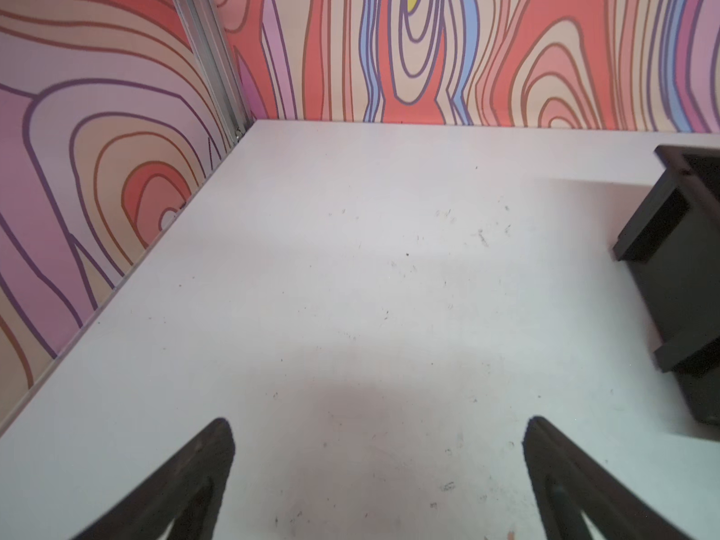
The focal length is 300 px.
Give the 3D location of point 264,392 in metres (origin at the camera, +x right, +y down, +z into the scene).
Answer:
(-0.061, 0.075, 0.202)

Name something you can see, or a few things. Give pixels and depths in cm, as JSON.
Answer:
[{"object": "black bin", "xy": [691, 290], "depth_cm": 16.9}]

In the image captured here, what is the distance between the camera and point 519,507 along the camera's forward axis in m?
0.151

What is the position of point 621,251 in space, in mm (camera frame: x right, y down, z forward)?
(211, -14, 230)

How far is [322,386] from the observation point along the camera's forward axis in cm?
20.1

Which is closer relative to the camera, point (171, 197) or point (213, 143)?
point (171, 197)

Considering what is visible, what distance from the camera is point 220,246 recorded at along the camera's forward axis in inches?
11.62

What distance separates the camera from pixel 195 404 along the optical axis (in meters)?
0.203

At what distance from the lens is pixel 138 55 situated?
329 mm

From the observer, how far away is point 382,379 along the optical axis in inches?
7.87

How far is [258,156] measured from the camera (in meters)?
0.398

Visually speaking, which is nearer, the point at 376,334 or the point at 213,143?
the point at 376,334

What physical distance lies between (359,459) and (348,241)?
0.169 meters

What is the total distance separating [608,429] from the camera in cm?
16.7

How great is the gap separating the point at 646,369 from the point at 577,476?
17.6cm

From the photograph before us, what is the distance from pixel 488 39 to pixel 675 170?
0.930 feet

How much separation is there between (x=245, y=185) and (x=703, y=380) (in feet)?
1.341

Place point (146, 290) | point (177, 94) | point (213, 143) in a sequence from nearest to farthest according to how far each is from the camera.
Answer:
1. point (146, 290)
2. point (177, 94)
3. point (213, 143)
